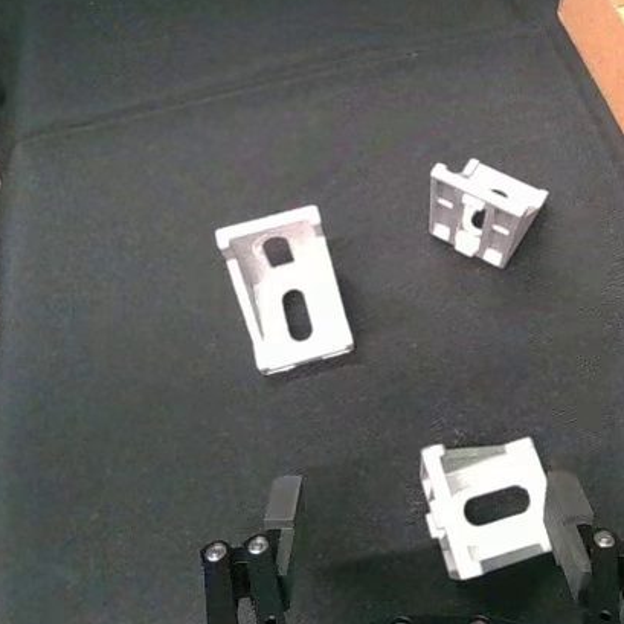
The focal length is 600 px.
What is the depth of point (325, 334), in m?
0.22
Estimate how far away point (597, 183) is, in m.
0.26
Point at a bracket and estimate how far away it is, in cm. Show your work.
Position in the image: (278, 258)
Edges: (265, 218), (304, 362)
Span in the image = sqrt((304 - 265)^2 + (362 - 218)^2) = 149 px
True span ≈ 5.4 cm
Distance from the camera = focal length * true span / span in the image = 600 * 5.4 / 149 = 21.7 cm
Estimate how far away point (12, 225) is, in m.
0.26
